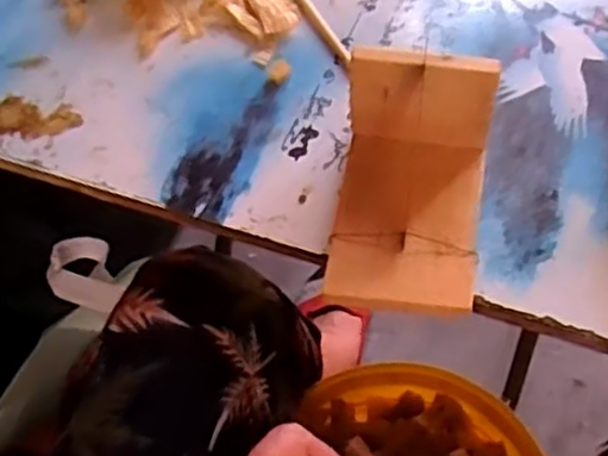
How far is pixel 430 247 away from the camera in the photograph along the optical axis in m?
0.384

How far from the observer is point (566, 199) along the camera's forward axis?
408 millimetres

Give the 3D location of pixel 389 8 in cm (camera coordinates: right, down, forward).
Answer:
(5.4, -13.6, 48.3)

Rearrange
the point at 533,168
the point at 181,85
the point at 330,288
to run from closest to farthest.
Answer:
the point at 330,288 < the point at 533,168 < the point at 181,85

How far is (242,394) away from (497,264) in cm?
15.4

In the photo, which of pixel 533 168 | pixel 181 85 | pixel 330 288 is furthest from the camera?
pixel 181 85

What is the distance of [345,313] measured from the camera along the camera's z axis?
0.831 m

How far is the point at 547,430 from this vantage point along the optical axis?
0.817m

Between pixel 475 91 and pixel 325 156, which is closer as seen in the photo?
pixel 475 91

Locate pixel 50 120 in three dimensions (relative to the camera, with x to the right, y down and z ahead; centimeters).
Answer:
(-14.0, -5.9, 45.4)

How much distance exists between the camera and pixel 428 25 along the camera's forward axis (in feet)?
1.556

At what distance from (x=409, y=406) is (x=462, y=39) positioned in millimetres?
323

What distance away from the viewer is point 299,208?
414mm

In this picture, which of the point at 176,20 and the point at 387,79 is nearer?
the point at 387,79

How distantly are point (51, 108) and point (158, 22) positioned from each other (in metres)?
0.084

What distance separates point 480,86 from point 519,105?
68 millimetres

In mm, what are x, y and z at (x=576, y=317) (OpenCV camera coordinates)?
(136, 44, 372)

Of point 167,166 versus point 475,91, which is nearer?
point 475,91

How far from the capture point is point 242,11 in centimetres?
47.9

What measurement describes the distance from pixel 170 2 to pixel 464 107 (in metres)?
0.206

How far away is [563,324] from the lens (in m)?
0.372

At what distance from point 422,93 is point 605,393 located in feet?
1.879

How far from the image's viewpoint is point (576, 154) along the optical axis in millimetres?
421
